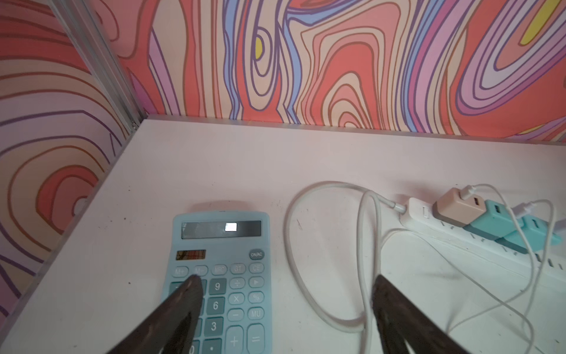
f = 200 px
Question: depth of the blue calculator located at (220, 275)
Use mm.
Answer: roughly 224 mm

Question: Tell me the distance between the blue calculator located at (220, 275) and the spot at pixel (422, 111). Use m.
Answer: roughly 0.517 m

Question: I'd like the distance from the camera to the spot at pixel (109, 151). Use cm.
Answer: roughly 36.2 cm

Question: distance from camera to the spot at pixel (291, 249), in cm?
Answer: roughly 27.2 cm

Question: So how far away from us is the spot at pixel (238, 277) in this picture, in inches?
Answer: roughly 8.9 in

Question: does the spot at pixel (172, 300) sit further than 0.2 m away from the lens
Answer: no

